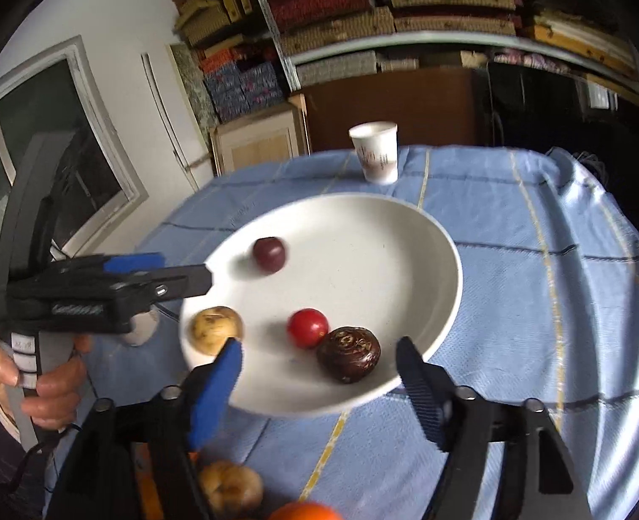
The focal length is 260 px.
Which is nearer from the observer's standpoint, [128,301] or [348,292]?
[128,301]

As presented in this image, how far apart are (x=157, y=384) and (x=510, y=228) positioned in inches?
16.74

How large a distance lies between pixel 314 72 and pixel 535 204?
3.936 feet

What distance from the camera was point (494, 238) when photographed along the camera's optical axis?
23.7 centimetres

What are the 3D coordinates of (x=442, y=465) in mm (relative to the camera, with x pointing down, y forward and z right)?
(125, 109, 77)

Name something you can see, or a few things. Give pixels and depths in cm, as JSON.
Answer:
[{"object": "white plate", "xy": [436, 256], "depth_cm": 20.9}, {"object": "tablecloth", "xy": [530, 280], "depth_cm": 18.4}]

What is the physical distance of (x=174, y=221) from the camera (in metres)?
0.51

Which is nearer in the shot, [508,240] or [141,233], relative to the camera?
[508,240]

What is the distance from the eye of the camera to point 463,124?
2.866 feet

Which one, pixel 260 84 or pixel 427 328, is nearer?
pixel 427 328

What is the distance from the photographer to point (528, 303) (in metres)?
0.17

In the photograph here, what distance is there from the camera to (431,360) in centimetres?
16.8

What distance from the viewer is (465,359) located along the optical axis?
15.9 centimetres

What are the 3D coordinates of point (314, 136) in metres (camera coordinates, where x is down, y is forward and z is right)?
(-0.623, 1.205, -0.028)

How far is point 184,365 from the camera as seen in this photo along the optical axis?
222 mm

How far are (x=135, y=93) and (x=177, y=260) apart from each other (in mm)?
1320

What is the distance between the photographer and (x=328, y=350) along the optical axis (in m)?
0.16

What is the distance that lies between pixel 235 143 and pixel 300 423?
1.50 metres
